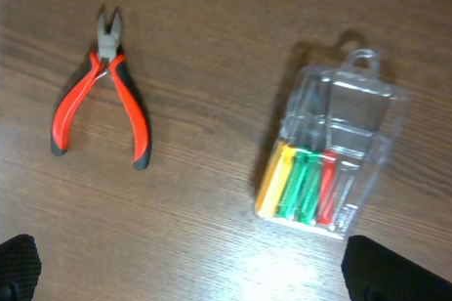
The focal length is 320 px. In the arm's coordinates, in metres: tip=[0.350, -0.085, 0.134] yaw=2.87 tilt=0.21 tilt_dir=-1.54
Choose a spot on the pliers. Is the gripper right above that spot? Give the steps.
Pliers: at (106, 60)
Spot straight below the gripper: (202, 138)
Offset right in the picture ≈ -0.067 m
Offset up in the picture ≈ 0.056 m
Picture right, in the arm's axes = (cos(yaw), sin(yaw)) = (cos(2.87), sin(2.87)) = (-0.963, 0.268)
Picture up, in the arm's axes = (-sin(yaw), cos(yaw)) = (-0.268, -0.963)
Move = offset right × picture right + offset up × picture up = -0.067 × (-0.963, 0.268) + 0.056 × (-0.268, -0.963) = (0.050, -0.072) m
Goal = tip + move = (0.350, -0.085) + (0.050, -0.072) = (0.400, -0.157) m
Distance to move = √(0.050² + (-0.072)²) = 0.088 m
Lined up (within 0.02 m)? 0.088 ≥ 0.02, so no
